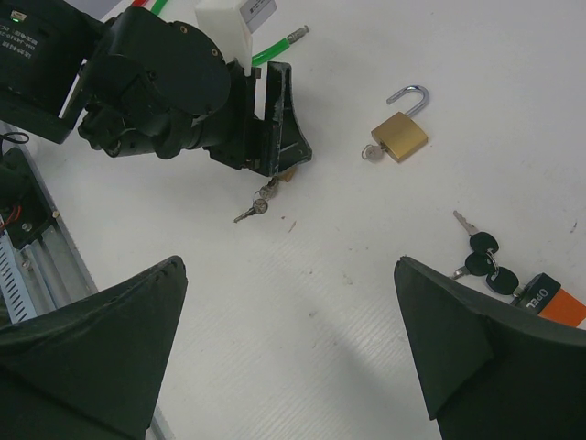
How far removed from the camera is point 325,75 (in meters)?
0.462

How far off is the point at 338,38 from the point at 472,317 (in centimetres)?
47.6

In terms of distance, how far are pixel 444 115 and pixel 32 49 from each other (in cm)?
37.0

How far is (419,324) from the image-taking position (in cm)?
12.3

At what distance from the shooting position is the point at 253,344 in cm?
36.4

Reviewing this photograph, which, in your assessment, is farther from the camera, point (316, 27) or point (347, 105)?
point (316, 27)

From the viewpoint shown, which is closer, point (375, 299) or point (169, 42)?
point (169, 42)

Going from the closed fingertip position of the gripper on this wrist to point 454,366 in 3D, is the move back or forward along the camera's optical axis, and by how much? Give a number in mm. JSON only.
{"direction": "back", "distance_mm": 53}

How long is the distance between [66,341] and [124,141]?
8.60 inches

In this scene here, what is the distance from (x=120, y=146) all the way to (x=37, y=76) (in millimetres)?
63

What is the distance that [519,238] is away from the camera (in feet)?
1.066

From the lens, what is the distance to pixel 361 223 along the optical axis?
376 millimetres

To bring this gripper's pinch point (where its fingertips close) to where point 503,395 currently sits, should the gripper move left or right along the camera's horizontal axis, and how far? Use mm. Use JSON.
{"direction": "right", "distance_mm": 46}

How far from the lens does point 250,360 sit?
1.178ft

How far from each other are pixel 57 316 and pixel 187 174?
0.407 meters

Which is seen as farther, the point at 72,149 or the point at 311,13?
the point at 72,149

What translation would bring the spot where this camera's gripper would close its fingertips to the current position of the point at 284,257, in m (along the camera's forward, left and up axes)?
(0.239, 0.010, -0.020)

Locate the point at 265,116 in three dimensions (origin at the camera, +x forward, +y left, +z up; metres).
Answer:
(0.325, 0.027, 0.096)

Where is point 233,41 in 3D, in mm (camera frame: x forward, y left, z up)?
(295, 51, 150)

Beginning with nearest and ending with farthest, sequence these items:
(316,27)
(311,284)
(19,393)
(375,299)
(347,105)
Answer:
(19,393)
(375,299)
(311,284)
(347,105)
(316,27)

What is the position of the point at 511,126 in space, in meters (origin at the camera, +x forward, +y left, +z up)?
(0.365, -0.224, 0.100)

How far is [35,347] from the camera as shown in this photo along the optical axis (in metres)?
0.062

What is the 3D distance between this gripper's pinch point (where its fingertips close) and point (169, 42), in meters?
0.149

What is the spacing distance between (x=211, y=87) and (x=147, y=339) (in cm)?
16.4

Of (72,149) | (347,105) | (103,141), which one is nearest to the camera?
(103,141)

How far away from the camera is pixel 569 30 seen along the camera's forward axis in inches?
15.10

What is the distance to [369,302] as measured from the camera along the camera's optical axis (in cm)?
34.5
